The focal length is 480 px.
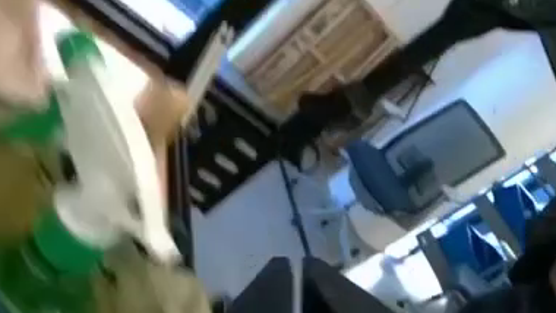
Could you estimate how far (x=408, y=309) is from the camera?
314.0cm

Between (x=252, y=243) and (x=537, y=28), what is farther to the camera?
(x=252, y=243)

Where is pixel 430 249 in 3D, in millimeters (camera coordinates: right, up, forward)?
(1095, -673, 3437)

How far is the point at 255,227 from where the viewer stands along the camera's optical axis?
238.6 cm

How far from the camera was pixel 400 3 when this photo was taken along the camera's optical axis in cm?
327.0

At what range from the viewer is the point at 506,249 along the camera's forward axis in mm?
3286

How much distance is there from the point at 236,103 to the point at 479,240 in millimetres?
3110

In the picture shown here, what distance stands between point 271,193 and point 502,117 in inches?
58.97

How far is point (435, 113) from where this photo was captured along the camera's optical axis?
298.5cm

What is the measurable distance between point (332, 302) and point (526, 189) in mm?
3839

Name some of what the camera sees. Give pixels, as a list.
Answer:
- green sprayer [76, 205]

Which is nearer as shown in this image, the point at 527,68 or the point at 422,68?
the point at 422,68

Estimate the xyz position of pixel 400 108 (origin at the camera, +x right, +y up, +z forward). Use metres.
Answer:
(0.777, 0.299, 3.128)

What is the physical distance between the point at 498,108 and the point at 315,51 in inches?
52.74

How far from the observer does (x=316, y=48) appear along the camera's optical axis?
3657 mm

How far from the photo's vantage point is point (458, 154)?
2837 millimetres

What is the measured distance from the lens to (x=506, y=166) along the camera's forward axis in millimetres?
2863

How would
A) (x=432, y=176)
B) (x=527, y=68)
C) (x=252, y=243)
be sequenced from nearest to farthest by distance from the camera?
(x=252, y=243), (x=432, y=176), (x=527, y=68)
